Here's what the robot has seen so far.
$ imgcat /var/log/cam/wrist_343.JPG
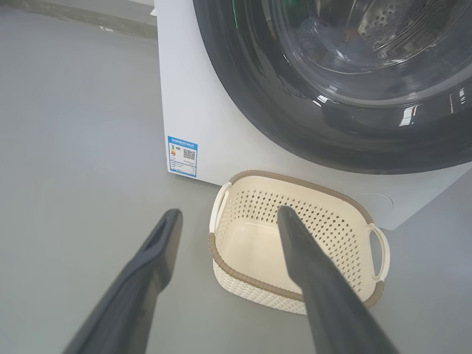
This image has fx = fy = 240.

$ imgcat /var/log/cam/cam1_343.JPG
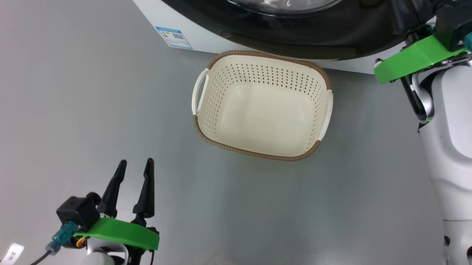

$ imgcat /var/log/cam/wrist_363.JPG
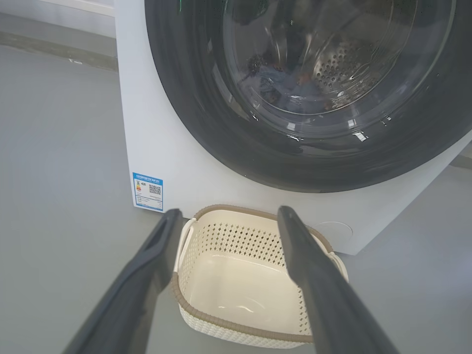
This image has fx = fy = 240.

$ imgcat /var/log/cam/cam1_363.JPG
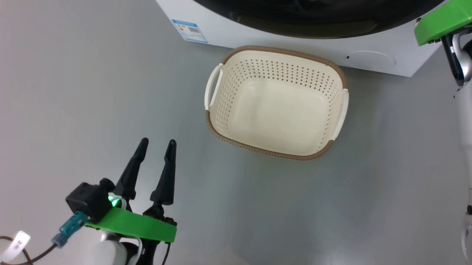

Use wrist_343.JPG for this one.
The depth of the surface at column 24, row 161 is 562 mm.
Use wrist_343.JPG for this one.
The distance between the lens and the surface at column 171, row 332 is 391 mm.
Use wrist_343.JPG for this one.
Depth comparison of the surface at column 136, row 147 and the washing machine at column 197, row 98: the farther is the surface at column 136, row 147.
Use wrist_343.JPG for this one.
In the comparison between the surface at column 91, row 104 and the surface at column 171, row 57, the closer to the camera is the surface at column 171, row 57.
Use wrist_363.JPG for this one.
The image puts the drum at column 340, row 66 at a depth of 354 mm.
